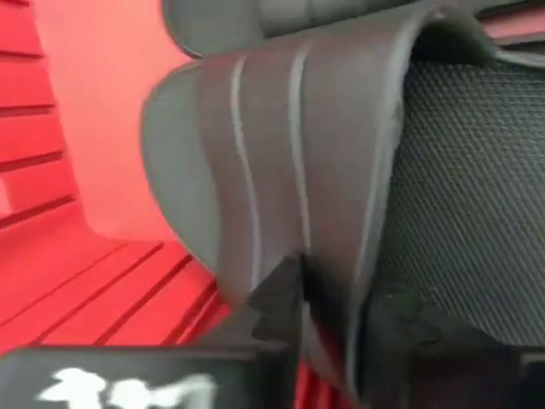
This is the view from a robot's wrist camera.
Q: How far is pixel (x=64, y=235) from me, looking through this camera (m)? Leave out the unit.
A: 0.239
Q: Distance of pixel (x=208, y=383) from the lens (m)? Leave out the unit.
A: 0.035
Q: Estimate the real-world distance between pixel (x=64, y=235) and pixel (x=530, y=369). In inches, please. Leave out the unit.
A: 10.2
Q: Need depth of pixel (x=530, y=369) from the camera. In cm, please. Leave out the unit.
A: 3.3
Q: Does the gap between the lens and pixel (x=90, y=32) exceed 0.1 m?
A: Yes.
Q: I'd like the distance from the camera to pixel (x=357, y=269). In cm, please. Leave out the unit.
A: 8.9
